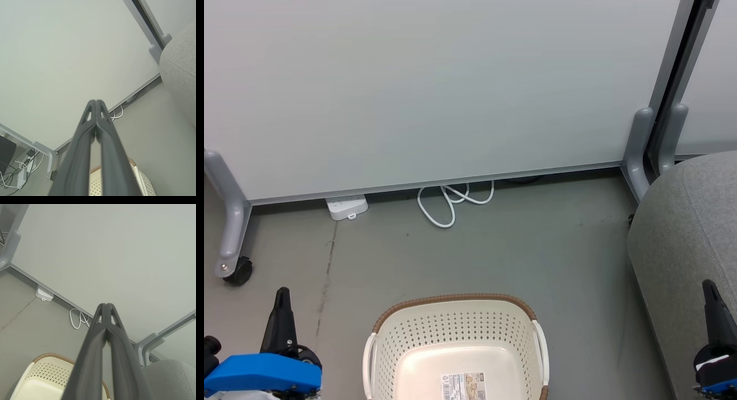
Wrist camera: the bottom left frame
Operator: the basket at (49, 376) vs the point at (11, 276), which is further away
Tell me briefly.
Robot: Probably the point at (11, 276).
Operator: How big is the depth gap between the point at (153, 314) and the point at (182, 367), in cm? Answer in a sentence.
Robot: That's about 21.5 centimeters.
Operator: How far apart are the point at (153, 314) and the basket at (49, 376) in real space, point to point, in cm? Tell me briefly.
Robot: 61.3 centimeters
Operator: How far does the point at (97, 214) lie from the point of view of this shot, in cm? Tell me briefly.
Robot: Around 52.9 centimeters.
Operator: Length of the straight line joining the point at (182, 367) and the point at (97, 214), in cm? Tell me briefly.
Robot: Estimated: 75.8 centimeters.
